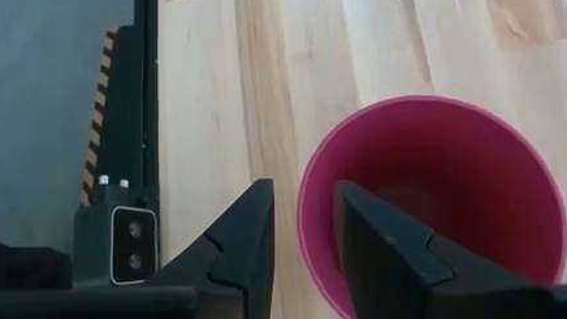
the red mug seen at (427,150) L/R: right
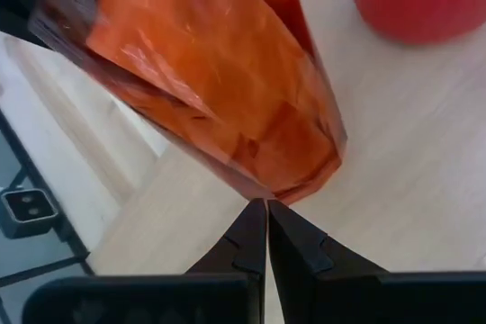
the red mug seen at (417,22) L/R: right
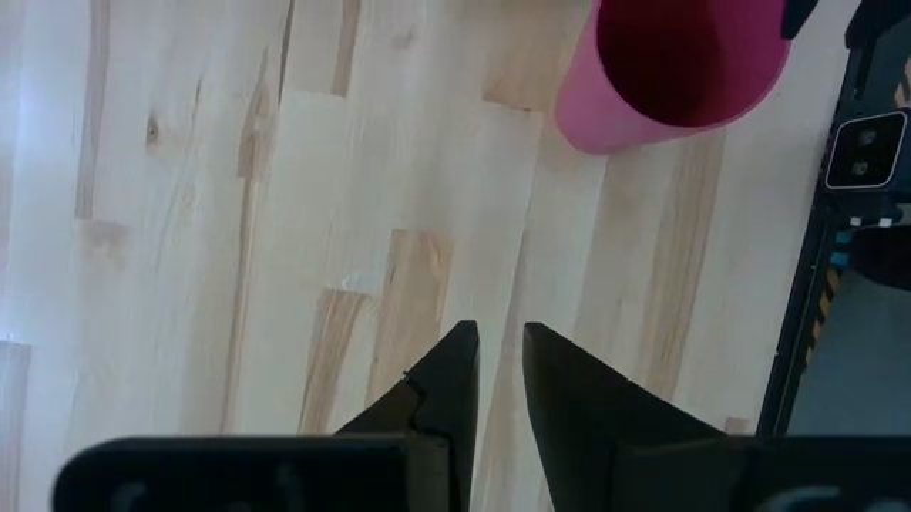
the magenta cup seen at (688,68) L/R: right
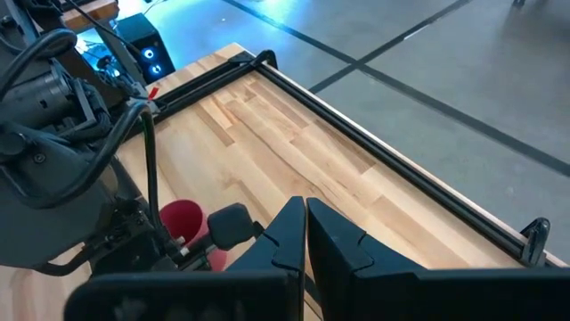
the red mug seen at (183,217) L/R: left
